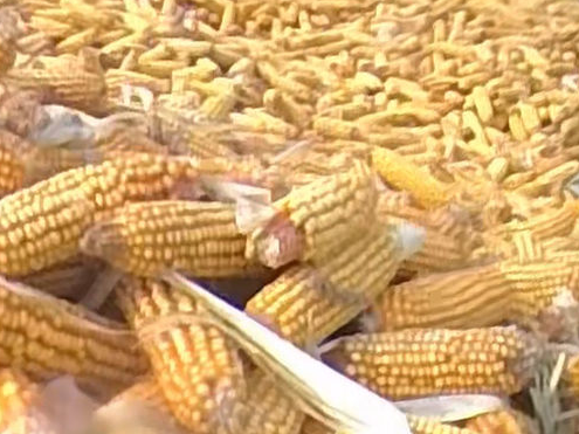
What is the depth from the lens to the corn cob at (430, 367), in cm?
57.9
